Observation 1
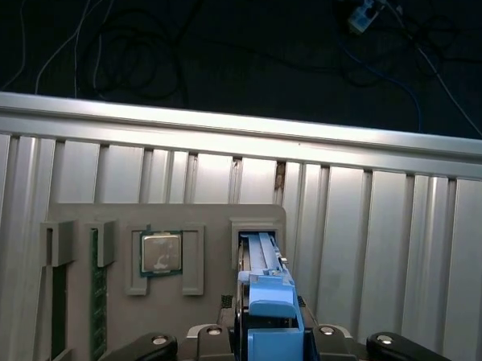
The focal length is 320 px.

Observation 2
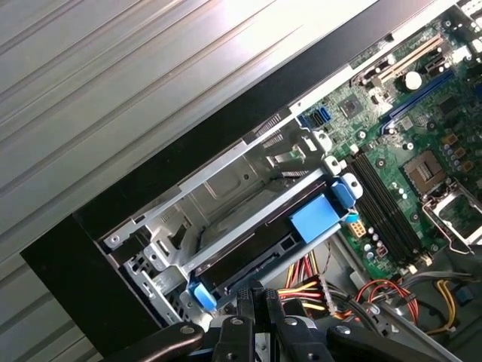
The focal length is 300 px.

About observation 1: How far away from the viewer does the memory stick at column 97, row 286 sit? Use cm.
26.3
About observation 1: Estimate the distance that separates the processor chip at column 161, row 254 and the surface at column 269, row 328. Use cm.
17.2
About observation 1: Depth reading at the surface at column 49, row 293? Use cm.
26.3
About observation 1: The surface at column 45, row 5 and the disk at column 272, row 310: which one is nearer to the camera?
disk at column 272, row 310
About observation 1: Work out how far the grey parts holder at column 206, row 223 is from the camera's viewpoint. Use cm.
27.7
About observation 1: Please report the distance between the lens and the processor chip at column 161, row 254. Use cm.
26.7
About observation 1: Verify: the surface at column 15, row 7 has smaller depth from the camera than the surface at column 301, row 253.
no
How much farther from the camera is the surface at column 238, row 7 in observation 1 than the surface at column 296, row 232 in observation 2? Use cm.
95.9
